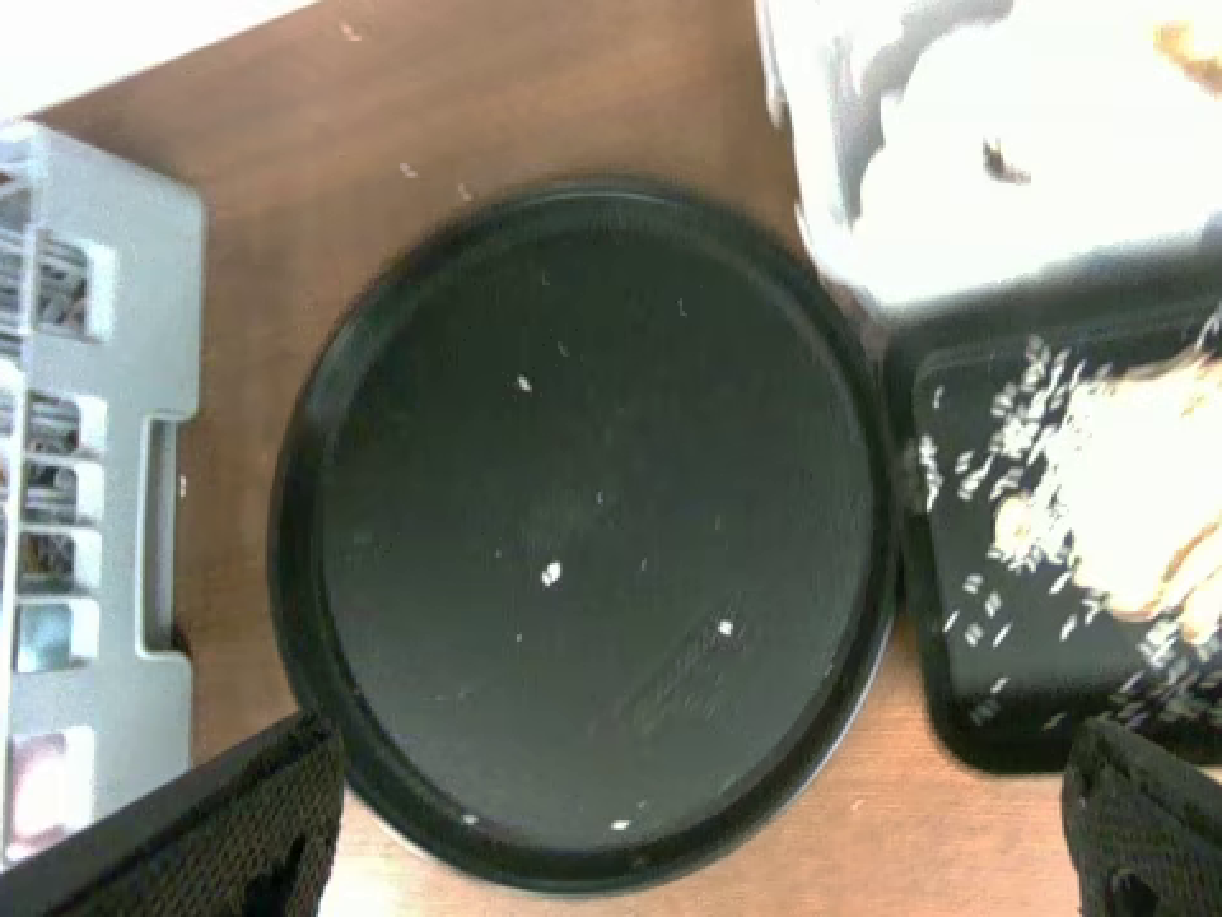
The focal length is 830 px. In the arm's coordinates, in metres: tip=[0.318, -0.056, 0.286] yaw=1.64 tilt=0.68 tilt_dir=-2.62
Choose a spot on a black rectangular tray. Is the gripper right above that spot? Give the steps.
Black rectangular tray: at (1052, 666)
Spot straight below the gripper: (913, 646)
Gap right in the picture ≈ 0.056 m
Gap up in the picture ≈ -0.007 m
Picture right, in the arm's axes = (cos(yaw), sin(yaw)) = (cos(1.64), sin(1.64)) = (-0.069, 0.998)
Picture up, in the arm's axes = (-sin(yaw), cos(yaw)) = (-0.998, -0.069)
Move = gap right · picture right + gap up · picture up = 0.056 · (-0.069, 0.998) + (-0.007) · (-0.998, -0.069) = (0.003, 0.056) m
Goal = tip + move = (0.318, -0.056) + (0.003, 0.056) = (0.321, 0.000) m
Distance to move = √(0.003² + 0.056²) = 0.056 m
Lined up (within 0.02 m)? 0.056 ≥ 0.02, so no
